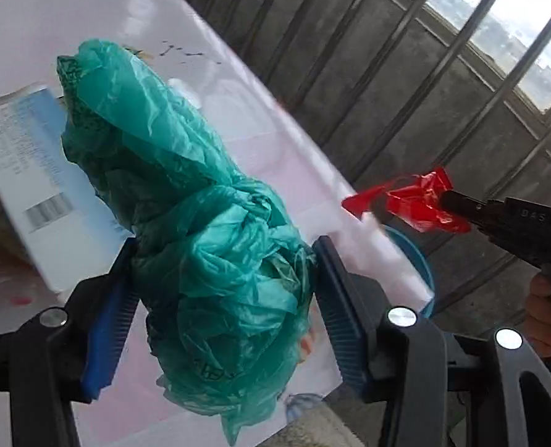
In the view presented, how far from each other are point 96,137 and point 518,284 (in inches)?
43.71

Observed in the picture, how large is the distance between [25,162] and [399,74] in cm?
100.2

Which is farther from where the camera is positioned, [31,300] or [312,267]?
[31,300]

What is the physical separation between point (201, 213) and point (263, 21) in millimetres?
1296

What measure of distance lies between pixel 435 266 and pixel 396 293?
83.0 cm

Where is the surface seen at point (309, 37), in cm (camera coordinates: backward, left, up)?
(-110.5, -12.1, 58.3)

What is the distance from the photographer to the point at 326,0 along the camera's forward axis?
3.327 feet

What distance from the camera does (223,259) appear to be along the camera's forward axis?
0.09 m

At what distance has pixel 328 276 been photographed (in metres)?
0.10

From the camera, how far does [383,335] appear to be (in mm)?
78

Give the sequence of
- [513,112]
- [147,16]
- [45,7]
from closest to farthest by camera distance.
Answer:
[45,7] → [147,16] → [513,112]

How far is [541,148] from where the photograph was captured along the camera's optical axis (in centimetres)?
77.2

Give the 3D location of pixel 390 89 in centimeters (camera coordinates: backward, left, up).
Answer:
(-101.3, -33.8, 36.9)

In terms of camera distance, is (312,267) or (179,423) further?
(179,423)

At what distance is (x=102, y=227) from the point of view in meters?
0.19

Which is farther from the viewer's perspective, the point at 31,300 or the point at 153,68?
the point at 153,68

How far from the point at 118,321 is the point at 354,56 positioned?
1.11 metres

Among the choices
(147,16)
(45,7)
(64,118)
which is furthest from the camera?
(147,16)

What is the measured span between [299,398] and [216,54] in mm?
415

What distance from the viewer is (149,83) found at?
0.09m

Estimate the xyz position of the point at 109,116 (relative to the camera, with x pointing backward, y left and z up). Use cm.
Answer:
(-8.4, 4.1, 2.5)

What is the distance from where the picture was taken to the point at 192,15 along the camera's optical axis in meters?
0.50

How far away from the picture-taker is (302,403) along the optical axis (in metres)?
0.26
